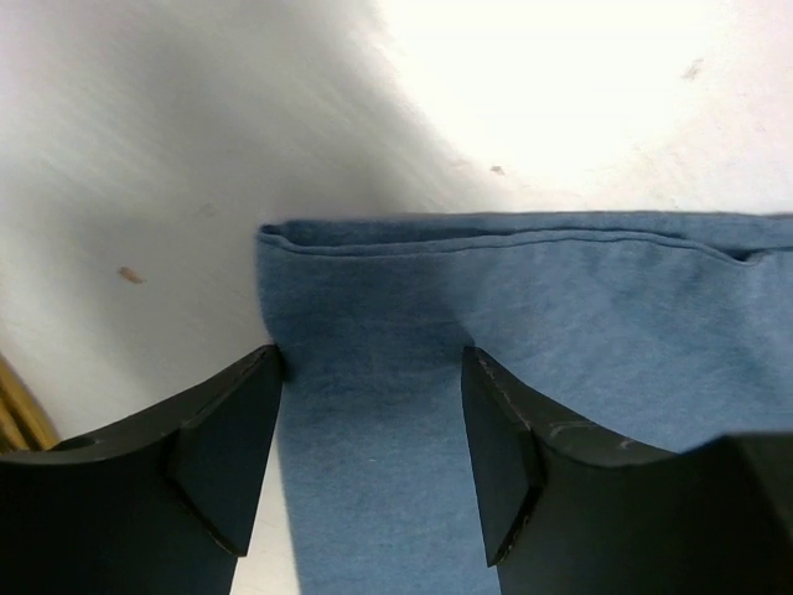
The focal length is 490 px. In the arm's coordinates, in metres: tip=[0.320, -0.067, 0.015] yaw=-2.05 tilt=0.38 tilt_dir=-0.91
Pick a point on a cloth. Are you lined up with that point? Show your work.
Cloth: at (648, 321)
Spot straight below the gripper: (368, 351)
Gap right in the image ≈ 0.093 m
Gap up in the image ≈ 0.003 m
Image right, in the arm's axes = (cos(yaw), sin(yaw)) = (cos(-2.05), sin(-2.05)) = (-0.461, -0.887)
Image up, in the arm's axes = (-sin(yaw), cos(yaw)) = (0.887, -0.461)
Move = gap right × image right + gap up × image up = 0.093 × (-0.461, -0.887) + 0.003 × (0.887, -0.461) = (-0.040, -0.084) m
New position = tip + move = (0.320, -0.067) + (-0.040, -0.084) = (0.280, -0.151) m
Length of the move = √((-0.040)² + (-0.084)²) = 0.093 m
Lined up (within 0.02 m)? 0.093 ≥ 0.02, so no
